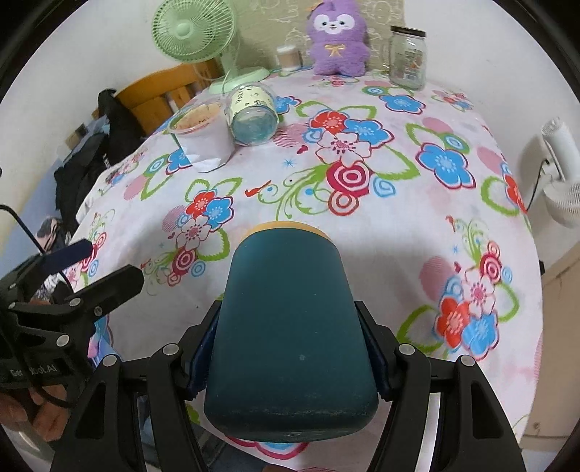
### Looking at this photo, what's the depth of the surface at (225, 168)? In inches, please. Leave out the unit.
10.3

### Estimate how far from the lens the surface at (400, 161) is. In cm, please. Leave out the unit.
21.3

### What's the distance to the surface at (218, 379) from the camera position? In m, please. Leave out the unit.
0.065

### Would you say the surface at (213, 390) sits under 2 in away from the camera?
no

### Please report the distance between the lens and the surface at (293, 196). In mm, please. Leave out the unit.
213

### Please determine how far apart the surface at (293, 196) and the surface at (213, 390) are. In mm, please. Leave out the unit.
183

